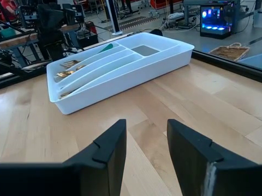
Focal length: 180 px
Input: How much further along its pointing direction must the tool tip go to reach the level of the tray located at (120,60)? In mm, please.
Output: around 436 mm
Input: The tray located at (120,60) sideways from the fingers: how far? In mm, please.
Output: left: 44 mm
